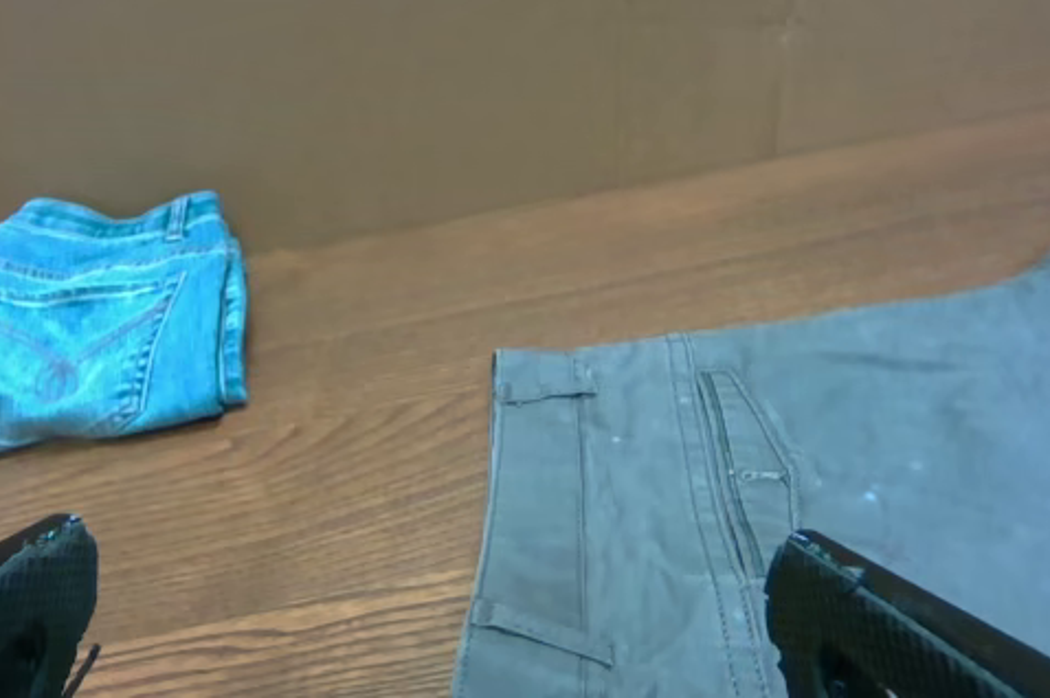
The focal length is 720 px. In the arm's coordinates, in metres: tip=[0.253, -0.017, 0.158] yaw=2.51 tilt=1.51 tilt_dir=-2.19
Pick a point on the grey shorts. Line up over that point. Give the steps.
Grey shorts: pixel (914, 426)
Where the gripper would land: below the image
Gap right in the image ≈ 0.204 m
Gap up in the image ≈ 0.197 m
Image right, in the arm's axes = (cos(yaw), sin(yaw)) = (cos(2.51), sin(2.51)) = (-0.807, 0.590)
Image up, in the arm's axes = (-sin(yaw), cos(yaw)) = (-0.590, -0.807)
Move = gap right × image right + gap up × image up = 0.204 × (-0.807, 0.590) + 0.197 × (-0.590, -0.807) = (-0.281, -0.039) m
Goal = tip + move = (0.253, -0.017) + (-0.281, -0.039) = (-0.028, -0.056) m
Length of the move = √((-0.281)² + (-0.039)²) = 0.284 m
Lined up before the move (within 0.02 m)? 0.284 ≥ 0.02, so no
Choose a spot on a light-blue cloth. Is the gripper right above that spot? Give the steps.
Light-blue cloth: pixel (75, 336)
Where the gripper would land: below the image
Gap right in the image ≈ -0.252 m
Gap up in the image ≈ 0.315 m
Image right, in the arm's axes = (cos(yaw), sin(yaw)) = (cos(2.51), sin(2.51)) = (-0.807, 0.590)
Image up, in the arm's axes = (-sin(yaw), cos(yaw)) = (-0.590, -0.807)
Move = gap right × image right + gap up × image up = -0.252 × (-0.807, 0.590) + 0.315 × (-0.590, -0.807) = (0.018, -0.403) m
Goal = tip + move = (0.253, -0.017) + (0.018, -0.403) = (0.271, -0.420) m
Length of the move = √(0.018² + (-0.403)²) = 0.403 m
Lined up (within 0.02 m)? 0.403 ≥ 0.02, so no
